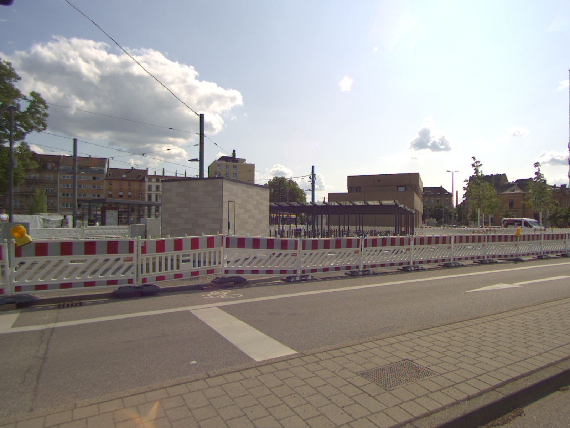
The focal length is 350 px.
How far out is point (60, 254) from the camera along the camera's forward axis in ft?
21.2

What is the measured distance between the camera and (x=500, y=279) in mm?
8952

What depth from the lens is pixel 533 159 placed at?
27.5 meters

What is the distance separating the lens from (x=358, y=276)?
9703mm

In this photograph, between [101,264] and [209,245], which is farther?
[101,264]

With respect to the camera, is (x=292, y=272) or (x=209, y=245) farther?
(x=292, y=272)

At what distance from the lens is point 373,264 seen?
35.3ft

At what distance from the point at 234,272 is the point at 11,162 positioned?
25.6ft

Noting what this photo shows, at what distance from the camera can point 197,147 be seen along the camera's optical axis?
62.5 ft

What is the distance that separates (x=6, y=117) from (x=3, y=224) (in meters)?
3.11

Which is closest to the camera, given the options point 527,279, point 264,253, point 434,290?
point 434,290

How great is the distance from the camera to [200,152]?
19142 mm

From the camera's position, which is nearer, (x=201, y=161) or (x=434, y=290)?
(x=434, y=290)

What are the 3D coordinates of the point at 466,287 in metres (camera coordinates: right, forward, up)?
(3.98, 7.89, -1.55)

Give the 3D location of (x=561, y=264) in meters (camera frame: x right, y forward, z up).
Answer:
(9.43, 12.36, -1.64)

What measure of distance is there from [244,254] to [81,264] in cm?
564

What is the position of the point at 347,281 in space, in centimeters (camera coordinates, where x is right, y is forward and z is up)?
(159, 896, -164)

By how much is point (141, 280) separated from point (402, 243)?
7.94m

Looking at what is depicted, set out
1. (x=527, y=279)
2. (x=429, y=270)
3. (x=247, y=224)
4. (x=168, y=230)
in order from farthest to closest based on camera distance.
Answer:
(x=247, y=224) > (x=168, y=230) > (x=429, y=270) > (x=527, y=279)

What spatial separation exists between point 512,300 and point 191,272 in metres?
6.54

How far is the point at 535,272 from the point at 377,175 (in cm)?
3745

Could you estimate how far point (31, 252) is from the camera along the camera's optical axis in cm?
623

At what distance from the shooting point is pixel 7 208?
10.3 m
